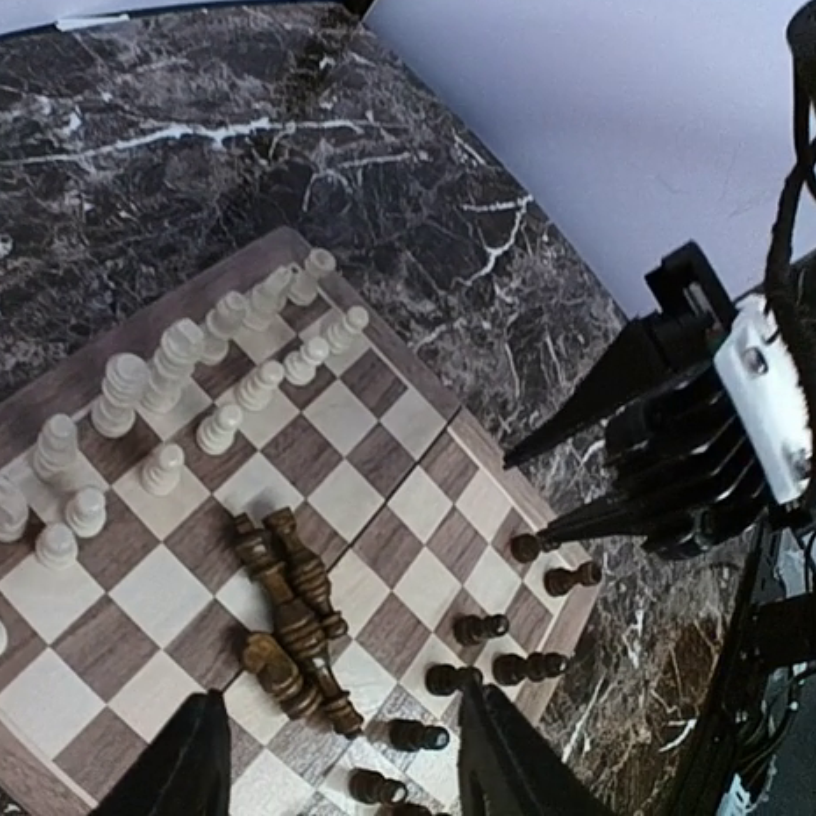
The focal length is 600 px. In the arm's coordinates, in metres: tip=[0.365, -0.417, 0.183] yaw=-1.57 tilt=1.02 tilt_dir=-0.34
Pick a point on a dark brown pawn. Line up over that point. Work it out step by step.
Dark brown pawn: at (371, 788)
Spot straight below the gripper: (153, 706)
Error right in the picture ≈ 0.083 m
Error up in the picture ≈ -0.034 m
Picture right, in the arm's axes = (cos(yaw), sin(yaw)) = (cos(-1.57), sin(-1.57)) = (0.001, -1.000)
Picture up, in the arm's axes = (-sin(yaw), cos(yaw)) = (1.000, 0.001)
Move = error right × picture right + error up × picture up = 0.083 × (0.001, -1.000) + (-0.034) × (1.000, 0.001) = (-0.034, -0.083) m
Target = tip + move = (0.365, -0.417) + (-0.034, -0.083) = (0.331, -0.500) m
Length of the move = √((-0.034)² + (-0.083)²) = 0.090 m
Already lined up (within 0.02 m)? 0.090 ≥ 0.02, so no
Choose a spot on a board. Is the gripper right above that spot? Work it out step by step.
Board: at (399, 490)
Spot straight below the gripper: (153, 706)
Error right in the picture ≈ 0.106 m
Error up in the picture ≈ 0.105 m
Picture right, in the arm's axes = (cos(yaw), sin(yaw)) = (cos(-1.57), sin(-1.57)) = (0.001, -1.000)
Picture up, in the arm's axes = (-sin(yaw), cos(yaw)) = (1.000, 0.001)
Move = error right × picture right + error up × picture up = 0.106 × (0.001, -1.000) + 0.105 × (1.000, 0.001) = (0.105, -0.106) m
Target = tip + move = (0.365, -0.417) + (0.105, -0.106) = (0.470, -0.523) m
Length of the move = √(0.105² + (-0.106)²) = 0.149 m
Lined up (within 0.02 m)? 0.149 ≥ 0.02, so no
